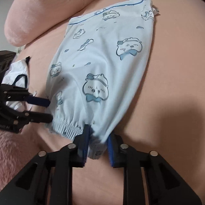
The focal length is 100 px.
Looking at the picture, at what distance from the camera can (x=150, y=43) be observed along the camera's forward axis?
4.66 inches

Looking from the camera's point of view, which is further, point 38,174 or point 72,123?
point 72,123

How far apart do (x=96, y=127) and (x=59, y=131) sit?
0.068m

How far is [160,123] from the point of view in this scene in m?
0.096

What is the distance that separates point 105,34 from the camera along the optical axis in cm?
14.5

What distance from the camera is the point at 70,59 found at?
0.166m

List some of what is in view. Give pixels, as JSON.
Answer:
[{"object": "pink pillow", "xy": [33, 22]}, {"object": "fluffy pink plush", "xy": [6, 158]}]

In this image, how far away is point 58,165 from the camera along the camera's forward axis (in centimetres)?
5.2

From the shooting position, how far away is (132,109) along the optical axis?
0.115m

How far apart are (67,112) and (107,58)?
9.6cm

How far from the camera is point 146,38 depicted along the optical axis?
0.117m

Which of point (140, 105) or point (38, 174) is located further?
point (140, 105)

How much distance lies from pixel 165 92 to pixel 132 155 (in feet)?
0.273

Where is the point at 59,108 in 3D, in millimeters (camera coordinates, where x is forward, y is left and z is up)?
(146, 68, -10)

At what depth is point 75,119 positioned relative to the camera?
0.130 m

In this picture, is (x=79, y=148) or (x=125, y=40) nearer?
(x=79, y=148)

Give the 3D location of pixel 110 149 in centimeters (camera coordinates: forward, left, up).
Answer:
(8.5, -0.8, -4.3)

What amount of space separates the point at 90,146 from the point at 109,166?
0.039 m
